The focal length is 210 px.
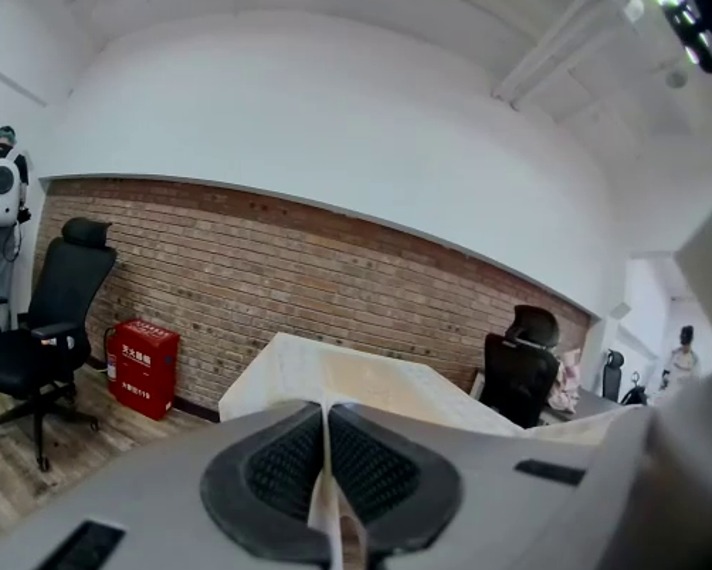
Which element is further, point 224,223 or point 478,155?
point 478,155

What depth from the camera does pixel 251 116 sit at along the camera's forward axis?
958mm

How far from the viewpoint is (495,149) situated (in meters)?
1.259

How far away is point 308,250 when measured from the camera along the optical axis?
1.169 metres

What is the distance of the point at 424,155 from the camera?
1151mm

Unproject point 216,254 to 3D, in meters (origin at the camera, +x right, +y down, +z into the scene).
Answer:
(-0.793, -0.185, 1.068)

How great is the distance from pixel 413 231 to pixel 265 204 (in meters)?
0.841

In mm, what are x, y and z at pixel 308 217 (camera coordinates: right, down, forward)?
(-262, -385, 1167)

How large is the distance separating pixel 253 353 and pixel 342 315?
571 mm

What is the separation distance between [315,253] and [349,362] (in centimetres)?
62.8

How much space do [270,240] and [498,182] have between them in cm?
149.7

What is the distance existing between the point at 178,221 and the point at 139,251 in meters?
0.348

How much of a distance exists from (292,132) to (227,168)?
403 millimetres

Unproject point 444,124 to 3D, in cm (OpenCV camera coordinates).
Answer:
(59.1, -102.2, 117.9)

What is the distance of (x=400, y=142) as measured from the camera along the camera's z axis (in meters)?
1.122

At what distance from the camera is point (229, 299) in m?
1.084

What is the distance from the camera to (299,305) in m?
1.162

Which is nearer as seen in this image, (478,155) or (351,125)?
(351,125)

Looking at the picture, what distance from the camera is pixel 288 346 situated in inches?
32.66

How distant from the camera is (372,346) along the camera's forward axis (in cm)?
124.3
